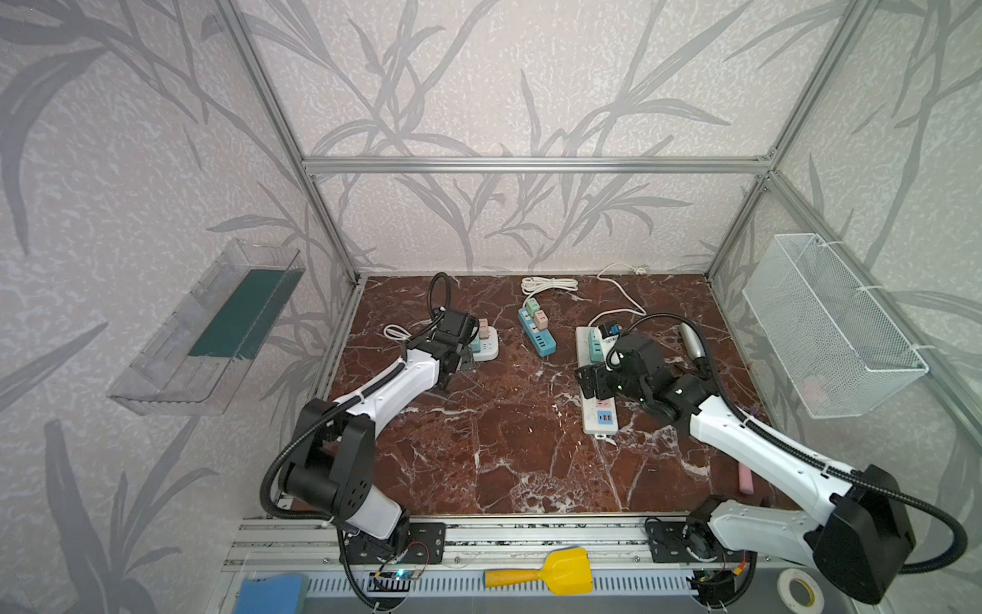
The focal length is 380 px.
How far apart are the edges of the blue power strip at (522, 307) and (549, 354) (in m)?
0.17
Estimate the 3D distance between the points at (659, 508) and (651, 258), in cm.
76.4
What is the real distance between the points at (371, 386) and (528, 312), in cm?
62.2
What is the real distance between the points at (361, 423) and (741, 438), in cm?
48.9
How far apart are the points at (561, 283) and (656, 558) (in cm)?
74.6
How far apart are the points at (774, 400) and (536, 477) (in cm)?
67.6
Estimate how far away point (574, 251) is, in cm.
123.7
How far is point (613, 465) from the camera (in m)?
0.86
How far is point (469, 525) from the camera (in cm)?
79.2
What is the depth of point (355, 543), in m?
0.75
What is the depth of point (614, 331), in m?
0.72
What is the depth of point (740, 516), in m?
0.60
